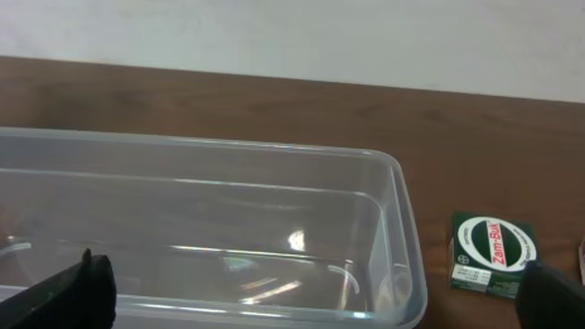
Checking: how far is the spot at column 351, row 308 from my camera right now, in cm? Around 28.4 cm.
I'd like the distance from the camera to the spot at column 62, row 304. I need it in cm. The camera is 8.0 cm from the spot at column 62, row 304.
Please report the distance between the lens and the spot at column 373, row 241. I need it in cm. 29.3 cm, roughly.
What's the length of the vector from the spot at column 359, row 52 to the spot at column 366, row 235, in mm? Looks like 338 mm.
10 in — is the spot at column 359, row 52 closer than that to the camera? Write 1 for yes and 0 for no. 0
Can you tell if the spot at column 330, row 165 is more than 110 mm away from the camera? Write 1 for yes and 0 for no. 1
